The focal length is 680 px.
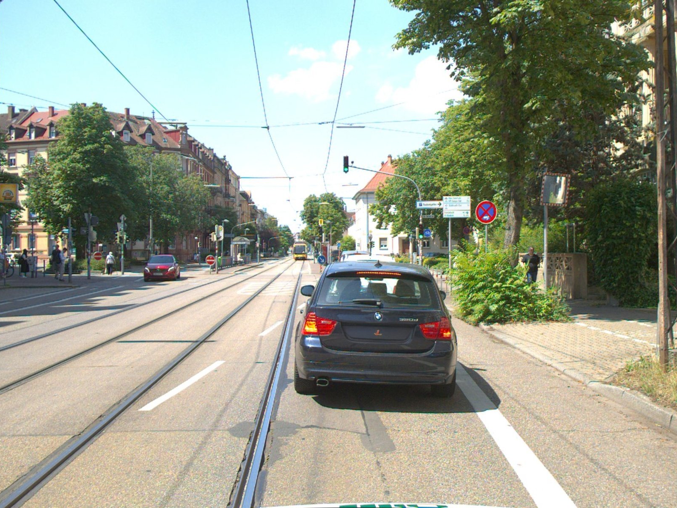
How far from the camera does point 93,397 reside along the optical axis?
7329 mm

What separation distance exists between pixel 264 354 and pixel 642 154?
15.8 meters

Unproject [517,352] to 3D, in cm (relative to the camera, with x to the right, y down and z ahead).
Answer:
(302, 158, 1143)

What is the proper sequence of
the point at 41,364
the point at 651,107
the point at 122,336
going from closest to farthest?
the point at 41,364 < the point at 122,336 < the point at 651,107

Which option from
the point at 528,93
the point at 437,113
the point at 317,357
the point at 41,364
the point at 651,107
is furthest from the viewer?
the point at 437,113

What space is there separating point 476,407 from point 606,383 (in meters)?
2.20

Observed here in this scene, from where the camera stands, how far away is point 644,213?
1748 centimetres

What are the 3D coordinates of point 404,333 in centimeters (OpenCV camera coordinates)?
(65, 75, 671)

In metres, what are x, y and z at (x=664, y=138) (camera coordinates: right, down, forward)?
(3.92, -1.32, 8.11)

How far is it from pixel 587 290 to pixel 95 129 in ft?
155

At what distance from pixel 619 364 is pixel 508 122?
7.78 meters

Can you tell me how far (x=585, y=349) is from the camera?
1133 centimetres

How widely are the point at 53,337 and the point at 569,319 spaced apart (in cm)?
1087

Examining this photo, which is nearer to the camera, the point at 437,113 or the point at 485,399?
the point at 485,399

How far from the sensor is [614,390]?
7.87 metres

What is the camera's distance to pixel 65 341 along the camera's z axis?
12162 millimetres

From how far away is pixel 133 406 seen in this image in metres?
7.10

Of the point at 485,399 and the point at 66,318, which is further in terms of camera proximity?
the point at 66,318

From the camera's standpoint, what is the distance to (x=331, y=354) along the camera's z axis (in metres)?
6.65

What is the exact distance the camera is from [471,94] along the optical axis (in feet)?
54.2

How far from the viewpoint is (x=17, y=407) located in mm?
6988

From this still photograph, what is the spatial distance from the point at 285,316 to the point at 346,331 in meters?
10.1

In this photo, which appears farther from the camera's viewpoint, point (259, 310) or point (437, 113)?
point (437, 113)
